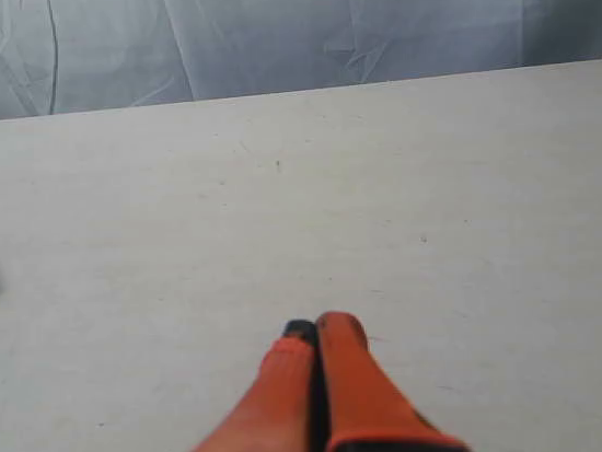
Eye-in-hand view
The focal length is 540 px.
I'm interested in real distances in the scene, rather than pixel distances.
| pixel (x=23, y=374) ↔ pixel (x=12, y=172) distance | 30.2 centimeters |
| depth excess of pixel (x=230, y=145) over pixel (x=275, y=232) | 13.0 centimeters |
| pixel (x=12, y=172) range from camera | 58.2 centimeters |
